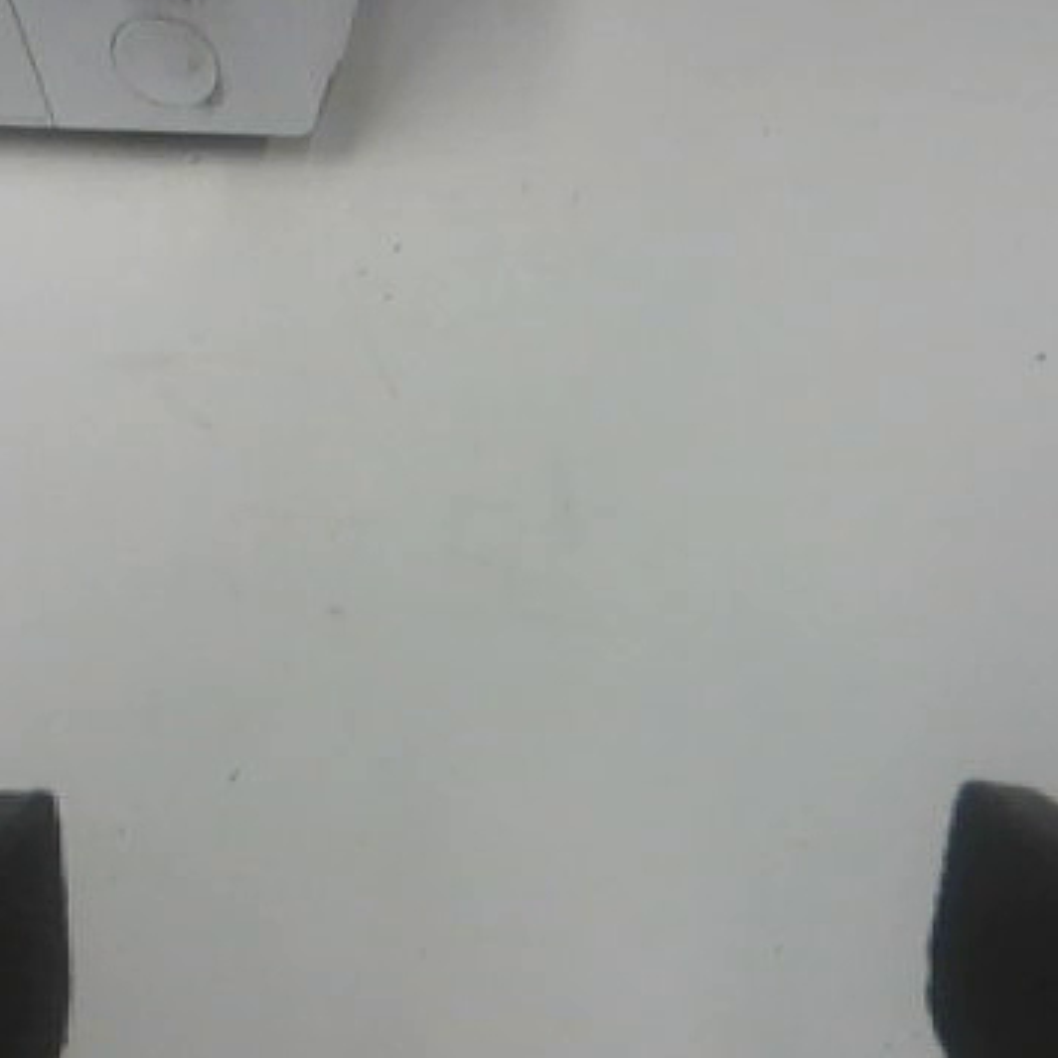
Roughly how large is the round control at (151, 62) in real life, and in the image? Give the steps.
Actual size ≈ 3.5 cm
Opposite edges: (114, 62), (219, 62)
Size in pixels = 219 - 114 = 105 px
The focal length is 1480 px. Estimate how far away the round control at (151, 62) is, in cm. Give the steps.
Depth = focal length * actual size / size in pixels = 1480 * 3.5 / 105 = 49.3 cm
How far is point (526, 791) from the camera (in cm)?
37.8
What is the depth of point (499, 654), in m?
0.40
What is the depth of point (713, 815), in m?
0.37
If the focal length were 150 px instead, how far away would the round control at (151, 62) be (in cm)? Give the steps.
Depth = focal length * actual size / size in pixels = 150 * 3.5 / 105 = 5.0 cm
